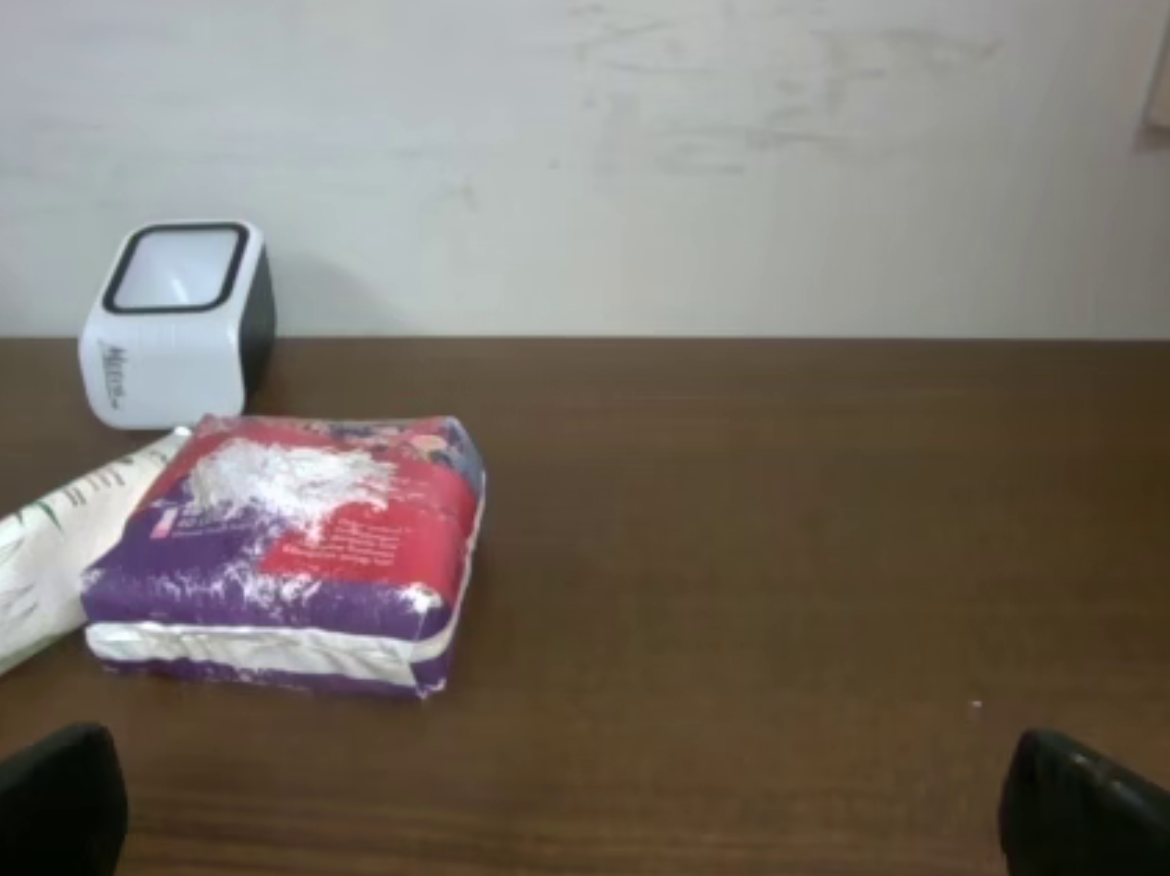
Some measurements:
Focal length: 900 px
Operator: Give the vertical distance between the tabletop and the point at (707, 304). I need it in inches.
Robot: 1.0
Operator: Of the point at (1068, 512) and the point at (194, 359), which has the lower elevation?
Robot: point at (1068, 512)
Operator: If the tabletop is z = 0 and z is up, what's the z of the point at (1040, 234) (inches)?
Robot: 2.9
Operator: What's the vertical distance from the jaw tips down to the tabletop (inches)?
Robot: 6.8
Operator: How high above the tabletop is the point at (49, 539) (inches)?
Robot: 1.7
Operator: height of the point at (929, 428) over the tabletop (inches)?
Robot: 0.0
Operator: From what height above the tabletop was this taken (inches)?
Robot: 9.8
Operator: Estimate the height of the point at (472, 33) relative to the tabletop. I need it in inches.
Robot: 7.7
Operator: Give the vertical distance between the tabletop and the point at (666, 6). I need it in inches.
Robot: 8.3
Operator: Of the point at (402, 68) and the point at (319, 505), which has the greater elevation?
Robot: point at (402, 68)
